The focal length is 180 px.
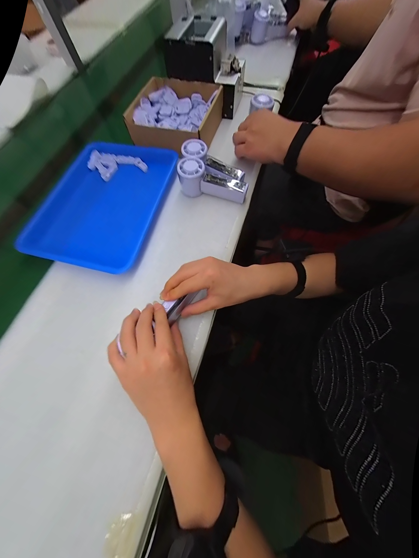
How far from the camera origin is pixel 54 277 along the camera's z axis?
1.119 feet

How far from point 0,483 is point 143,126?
32.10 inches

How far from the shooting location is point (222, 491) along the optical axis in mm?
215

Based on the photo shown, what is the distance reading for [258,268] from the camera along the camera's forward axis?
0.312 m

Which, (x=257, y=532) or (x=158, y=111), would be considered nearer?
(x=257, y=532)

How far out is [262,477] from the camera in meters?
0.567

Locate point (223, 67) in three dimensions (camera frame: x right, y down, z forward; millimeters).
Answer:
(38, -559, 475)

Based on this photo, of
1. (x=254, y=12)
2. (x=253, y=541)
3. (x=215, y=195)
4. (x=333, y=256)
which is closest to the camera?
(x=253, y=541)

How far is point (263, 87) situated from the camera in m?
0.591

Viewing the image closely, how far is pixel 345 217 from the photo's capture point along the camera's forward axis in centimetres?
49.8

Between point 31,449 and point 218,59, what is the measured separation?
105.1cm

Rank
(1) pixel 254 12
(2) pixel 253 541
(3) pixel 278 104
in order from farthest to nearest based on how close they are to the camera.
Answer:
(1) pixel 254 12
(3) pixel 278 104
(2) pixel 253 541

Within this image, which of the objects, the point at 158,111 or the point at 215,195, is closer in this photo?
the point at 215,195

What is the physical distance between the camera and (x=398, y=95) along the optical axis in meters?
0.305

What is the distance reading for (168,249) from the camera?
0.385 metres

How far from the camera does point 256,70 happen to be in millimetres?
761

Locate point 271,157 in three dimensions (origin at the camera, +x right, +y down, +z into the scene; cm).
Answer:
(12.6, -24.6, 36.4)

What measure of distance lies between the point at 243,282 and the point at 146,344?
0.520 ft

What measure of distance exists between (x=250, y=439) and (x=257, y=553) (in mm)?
499

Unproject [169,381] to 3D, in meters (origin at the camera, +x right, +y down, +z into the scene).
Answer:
(-0.047, 0.122, 0.213)

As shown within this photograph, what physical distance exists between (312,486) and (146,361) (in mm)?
716

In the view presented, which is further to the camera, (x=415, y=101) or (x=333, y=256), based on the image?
(x=333, y=256)

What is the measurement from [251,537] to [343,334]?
28.5cm
